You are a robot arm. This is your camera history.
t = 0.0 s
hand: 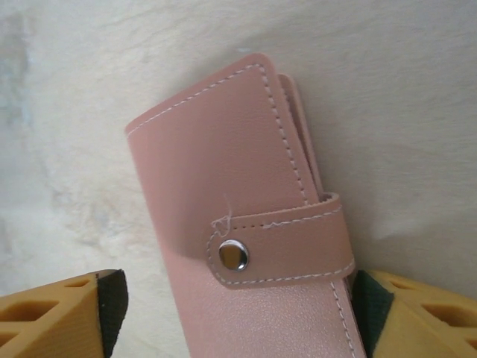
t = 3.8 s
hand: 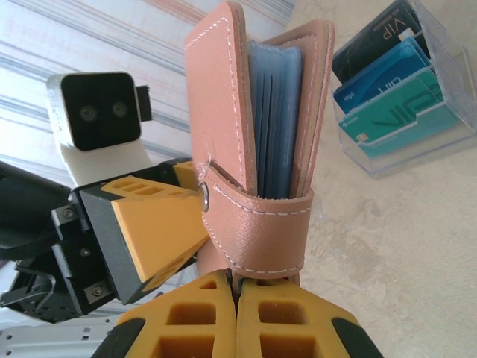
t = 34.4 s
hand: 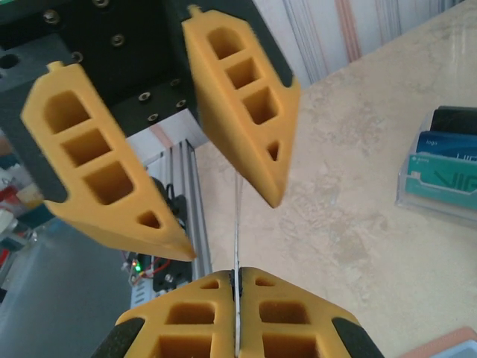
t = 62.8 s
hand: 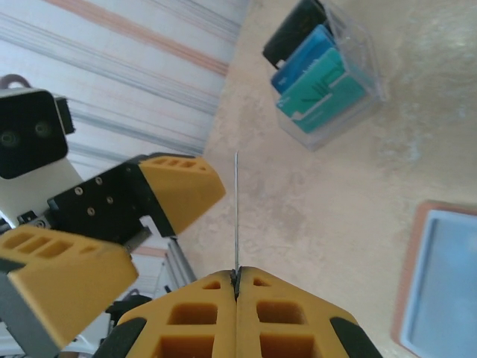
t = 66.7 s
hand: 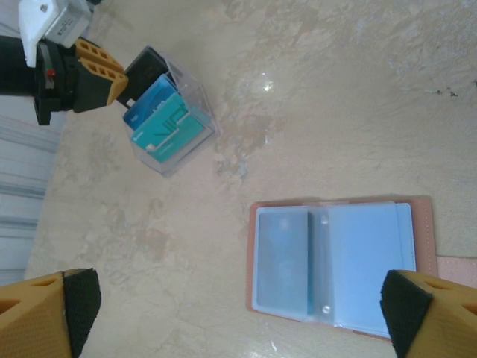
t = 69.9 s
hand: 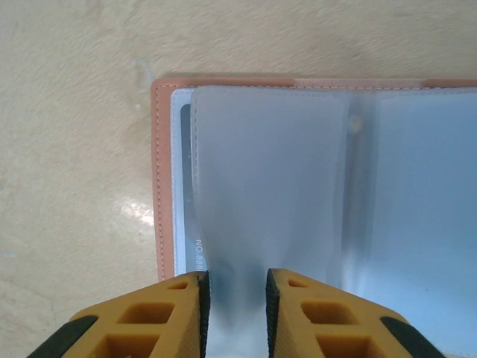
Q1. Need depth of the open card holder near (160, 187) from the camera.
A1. 0.134 m

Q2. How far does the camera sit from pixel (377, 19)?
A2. 0.102 m

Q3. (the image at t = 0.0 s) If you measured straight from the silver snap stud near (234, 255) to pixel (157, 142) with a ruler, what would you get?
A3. 0.044 m

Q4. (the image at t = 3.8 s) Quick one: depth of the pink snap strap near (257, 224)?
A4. 0.072 m

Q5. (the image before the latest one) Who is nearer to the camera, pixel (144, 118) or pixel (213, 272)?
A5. pixel (213, 272)

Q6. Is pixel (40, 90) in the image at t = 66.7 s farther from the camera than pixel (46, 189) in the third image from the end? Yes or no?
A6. yes

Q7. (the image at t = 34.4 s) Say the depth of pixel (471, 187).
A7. 0.326 m

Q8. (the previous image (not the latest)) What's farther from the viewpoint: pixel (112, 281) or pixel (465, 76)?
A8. pixel (112, 281)

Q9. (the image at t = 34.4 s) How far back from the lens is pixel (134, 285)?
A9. 0.509 m

